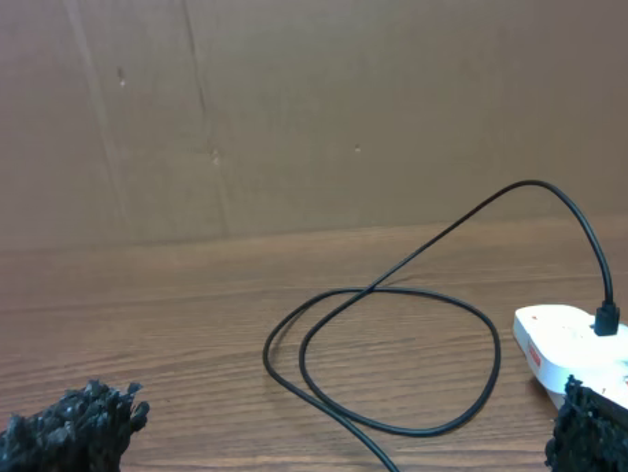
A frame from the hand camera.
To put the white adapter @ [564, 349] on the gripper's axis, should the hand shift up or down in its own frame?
It's down.

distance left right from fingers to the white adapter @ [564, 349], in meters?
My estimate is 0.145 meters right.

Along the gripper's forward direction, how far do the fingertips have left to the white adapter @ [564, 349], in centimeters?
Around 17.0 centimeters forward.

